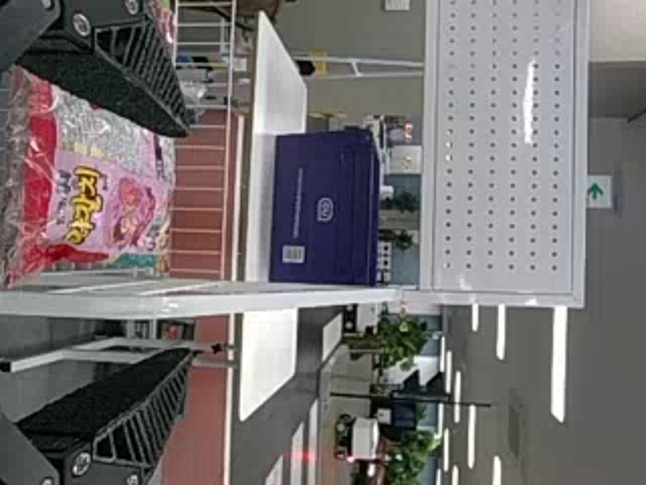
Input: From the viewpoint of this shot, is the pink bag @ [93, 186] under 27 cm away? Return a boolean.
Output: False
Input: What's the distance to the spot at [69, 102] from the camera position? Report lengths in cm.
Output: Around 37.6 cm.
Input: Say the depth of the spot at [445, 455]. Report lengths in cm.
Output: Around 760.4 cm.
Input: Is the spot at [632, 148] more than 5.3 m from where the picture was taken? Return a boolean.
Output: False
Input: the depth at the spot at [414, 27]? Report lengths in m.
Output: Around 2.172 m.
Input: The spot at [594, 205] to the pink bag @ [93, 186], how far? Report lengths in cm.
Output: Around 319.4 cm.
